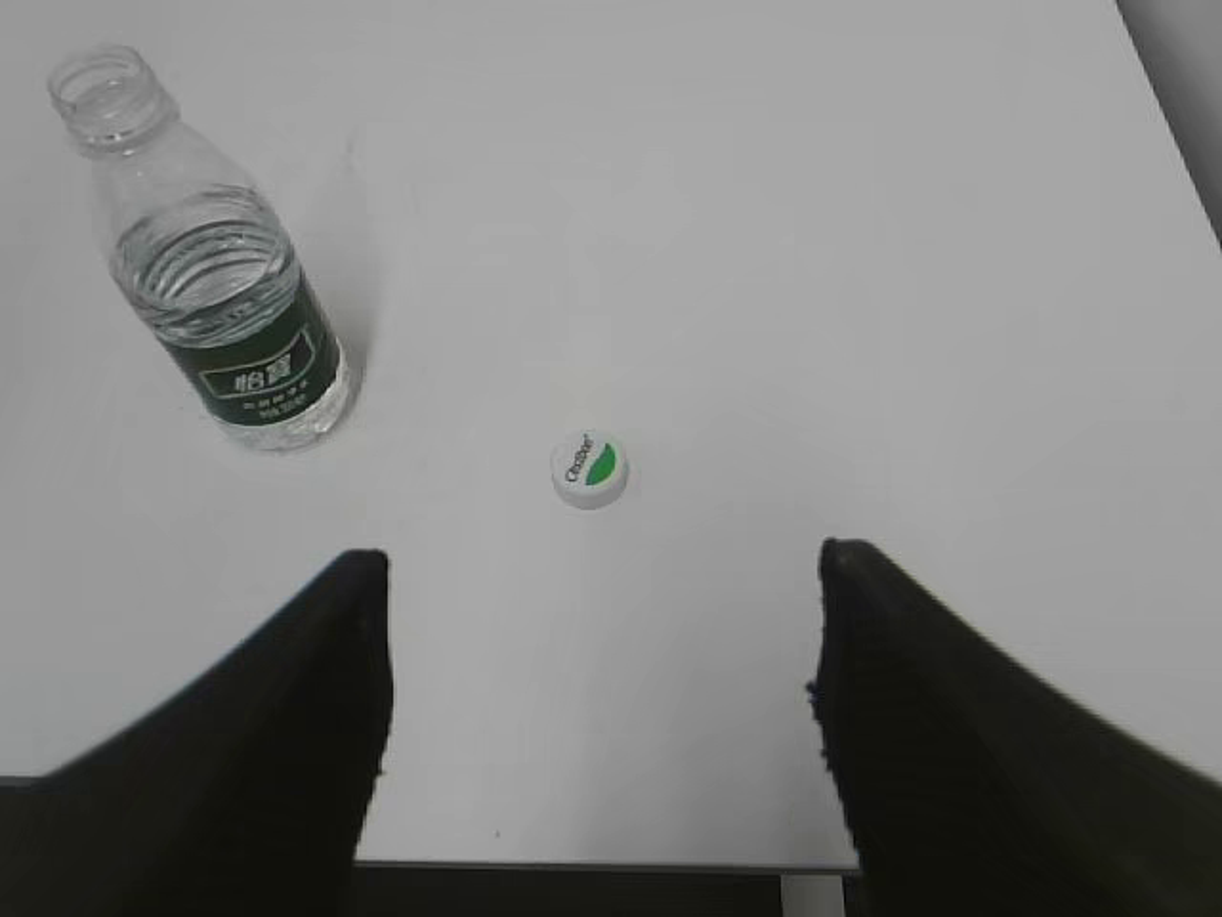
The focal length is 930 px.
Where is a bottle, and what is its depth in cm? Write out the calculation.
Position in the image: (216, 287)
Edges: (69, 58), (322, 438)
Size in the image = sqrt((322 - 69)^2 + (438 - 58)^2) = 457 px
Actual size: about 16.9 cm
Distance from the camera = focal length * actual size / size in the image = 930 * 16.9 / 457 = 34.4 cm
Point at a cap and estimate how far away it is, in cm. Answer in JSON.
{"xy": [592, 470], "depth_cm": 37.1}
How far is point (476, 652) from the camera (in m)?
0.35
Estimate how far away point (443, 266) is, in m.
0.45
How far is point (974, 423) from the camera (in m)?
0.40
